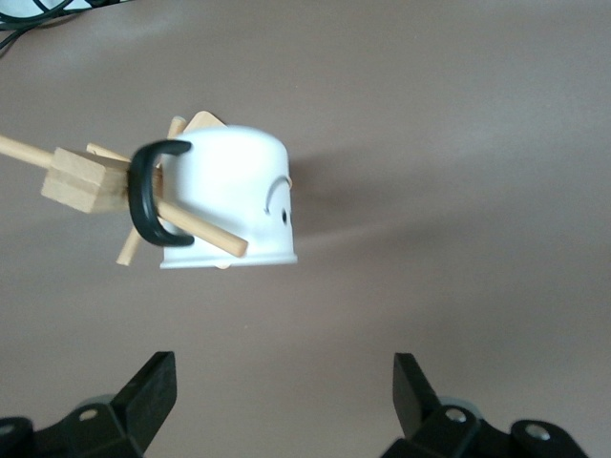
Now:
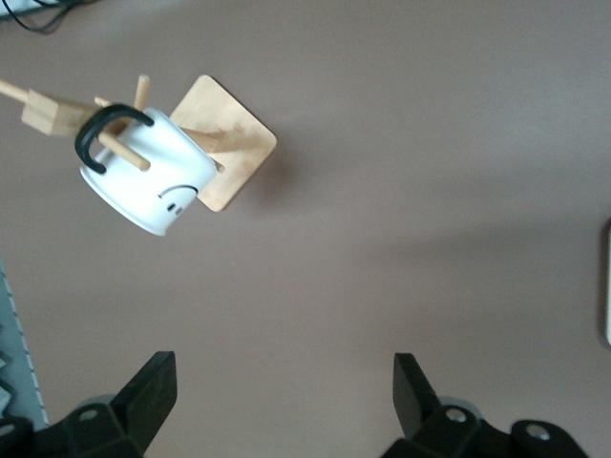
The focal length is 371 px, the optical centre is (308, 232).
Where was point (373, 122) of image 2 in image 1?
[398, 157]
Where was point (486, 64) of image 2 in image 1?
[507, 93]
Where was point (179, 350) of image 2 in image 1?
[185, 440]
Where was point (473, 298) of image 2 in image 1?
[513, 334]
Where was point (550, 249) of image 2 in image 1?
[582, 275]
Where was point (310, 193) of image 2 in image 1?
[334, 238]
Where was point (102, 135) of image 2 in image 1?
[162, 207]
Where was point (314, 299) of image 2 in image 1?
[345, 356]
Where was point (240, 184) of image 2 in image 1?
hidden
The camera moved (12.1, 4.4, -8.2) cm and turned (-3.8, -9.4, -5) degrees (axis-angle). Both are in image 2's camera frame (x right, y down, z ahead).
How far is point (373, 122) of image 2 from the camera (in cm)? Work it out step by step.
Match in image 1: (398, 157)
Lens distortion: small
With the camera's turn undone = (398, 157) rotated by (3.8, 9.4, 5) degrees = (476, 137)
Parallax in x = 476 - 373 = 103 px
Pixels from centre = 476 - 308 = 168 px
Depth = (focal length · move right - pixels from centre · move ahead) / parallax = (371 · 12.1 - 168 · (-8.2)) / 103 = (4489.1 - (-1377.6)) / 103 = 5866.7 / 103 = 57.0 cm
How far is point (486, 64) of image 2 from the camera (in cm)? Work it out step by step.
Match in image 1: (507, 93)
Lens distortion: small
With the camera's turn undone = (507, 93) rotated by (3.8, 9.4, 5) degrees = (616, 69)
Parallax in x = 616 - 486 = 130 px
Pixels from centre = 616 - 308 = 308 px
Depth = (focal length · move right - pixels from centre · move ahead) / parallax = (371 · 12.1 - 308 · (-8.2)) / 130 = (4489.1 - (-2525.6)) / 130 = 7014.7 / 130 = 54.0 cm
